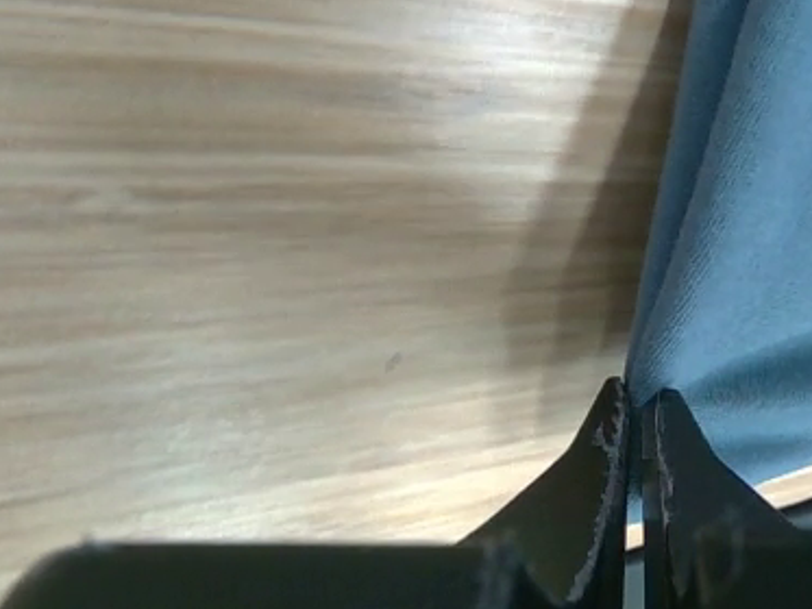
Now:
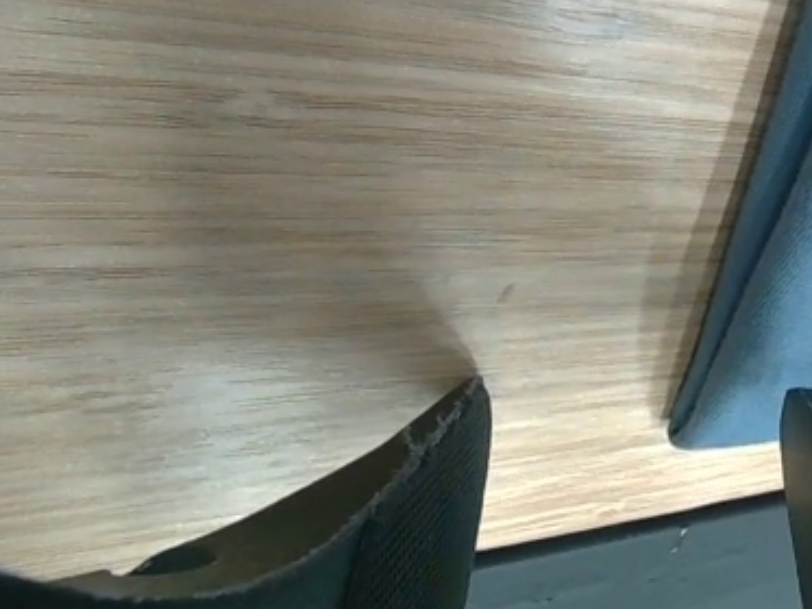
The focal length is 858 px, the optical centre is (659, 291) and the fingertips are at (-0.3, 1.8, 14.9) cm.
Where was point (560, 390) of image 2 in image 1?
[460, 451]
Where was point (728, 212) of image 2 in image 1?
[612, 266]
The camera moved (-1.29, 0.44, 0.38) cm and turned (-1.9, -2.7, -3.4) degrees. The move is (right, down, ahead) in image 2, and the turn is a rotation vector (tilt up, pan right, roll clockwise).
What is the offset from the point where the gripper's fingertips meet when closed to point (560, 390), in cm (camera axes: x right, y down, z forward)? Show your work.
In image 1: (460, 451)
Lens distortion: small
Corrected for the turn = (460, 451) rotated by (1.9, 2.7, 3.4) degrees = (495, 410)
Disparity in x = 495 - 560 = -65 px
Pixels from centre = 495 - 659 = -164 px
Depth = (focal length · move right - pixels from centre · move ahead) / disparity = (858 · (-1.29) - (-164) · 0.38) / (-65) = (-1106.82 - (-62.32)) / (-65) = -1044.5 / (-65) = 16.1 cm
Right of the camera = (x - centre x) · depth / focal length = (560 - 659) · 16.1 / 858 = -1.9 cm
Down from the camera = (y - centre y) · depth / focal length = (390 - 291) · 16.1 / 858 = 1.9 cm
From the fingertips = (right, down, depth) - fingertips = (-1.9, 1.9, 16.1) - (-0.3, 1.8, 14.9) = (-1.6, 0.1, 1.2) cm
Between the fingers? maybe
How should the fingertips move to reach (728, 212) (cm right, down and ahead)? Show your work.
In image 1: (612, 266)
Lens distortion: small
Corrected for the turn = (612, 266) rotated by (1.9, 2.7, 3.4) degrees = (655, 236)
Disparity in x = 655 - 728 = -73 px
Pixels from centre = 655 - 659 = -4 px
Depth = (focal length · move right - pixels from centre · move ahead) / disparity = (858 · (-1.29) - (-4) · 0.38) / (-73) = (-1106.82 - (-1.52)) / (-73) = -1105.3 / (-73) = 15.1 cm
Right of the camera = (x - centre x) · depth / focal length = (728 - 659) · 15.1 / 858 = 1.2 cm
Down from the camera = (y - centre y) · depth / focal length = (212 - 291) · 15.1 / 858 = -1.4 cm
From the fingertips = (right, down, depth) - fingertips = (1.2, -1.4, 15.1) - (-0.3, 1.8, 14.9) = (1.5, -3.2, 0.2) cm
Between the fingers? no
